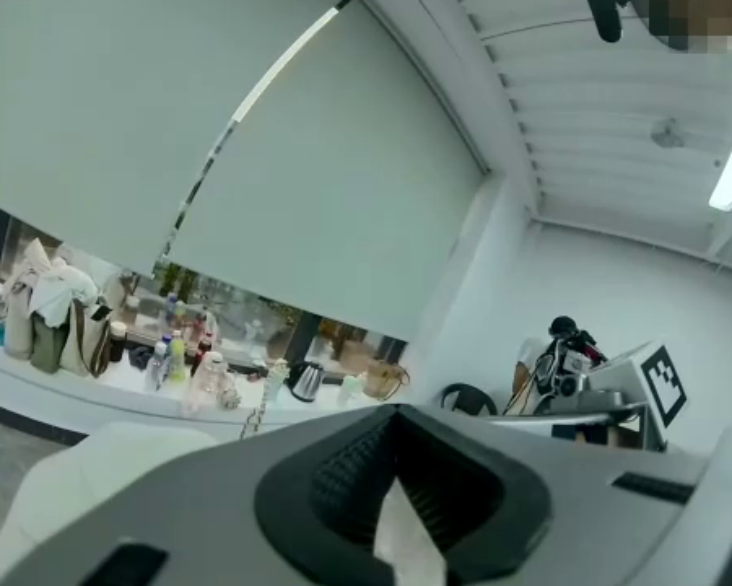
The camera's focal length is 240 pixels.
How far is point <409, 399> from where the picture was taken? Reply in plain English.
Answer: Measured from the camera, point <409, 399> is 184 centimetres away.
How far is point <288, 210> from where the picture was taken? Reply in plain English.
Answer: Measured from the camera, point <288, 210> is 113 centimetres away.
How far is point <430, 298> from where the picture was taken? Reply in plain English.
Answer: Measured from the camera, point <430, 298> is 197 centimetres away.
How far is point <449, 367> from where the picture was taken? Reply in plain English.
Answer: Measured from the camera, point <449, 367> is 209 centimetres away.
How far is point <287, 207> from where the picture was taken? Reply in plain English.
Answer: Measured from the camera, point <287, 207> is 113 centimetres away.
How far is point <440, 321> from where the picture was taken? Reply in plain English.
Answer: Measured from the camera, point <440, 321> is 189 centimetres away.
In the actual world, point <440, 321> is how far from point <409, 399>? Reply in plain English.
Answer: Going straight from point <440, 321> to point <409, 399> covers 67 centimetres.
distance camera point <283, 121>
Reply in plain English.
Answer: In camera coordinates, point <283, 121> has a depth of 99 centimetres.
